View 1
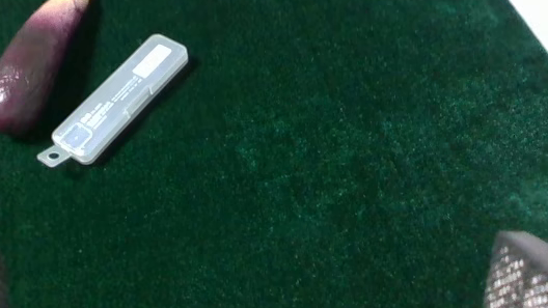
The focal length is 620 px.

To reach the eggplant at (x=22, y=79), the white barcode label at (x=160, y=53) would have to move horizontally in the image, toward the left.
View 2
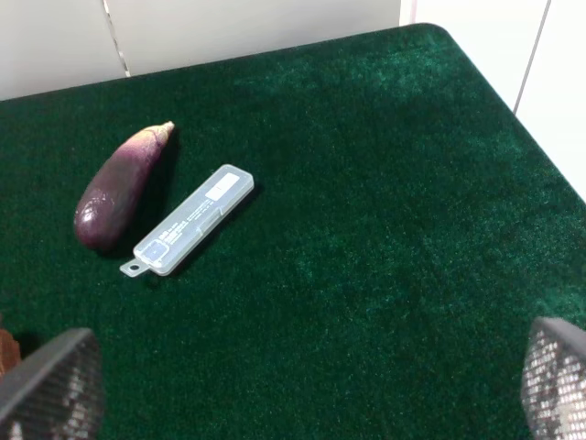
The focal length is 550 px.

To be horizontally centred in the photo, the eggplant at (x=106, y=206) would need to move right.
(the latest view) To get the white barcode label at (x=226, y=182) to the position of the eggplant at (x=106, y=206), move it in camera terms 9.5 cm to the left, 2.3 cm down and 4.2 cm back.
